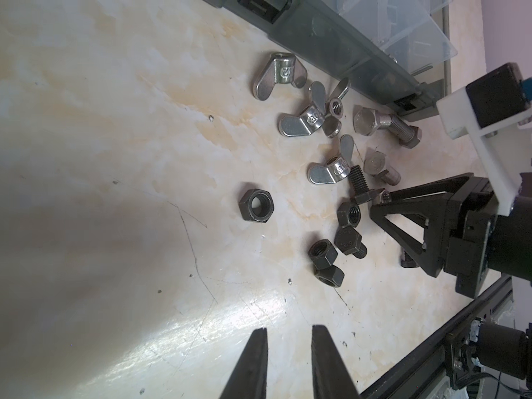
Query: Is the small black hex nut at column 259, row 214 less than 5.4 inches from where the fingers end? Yes or no?
Result: Yes.
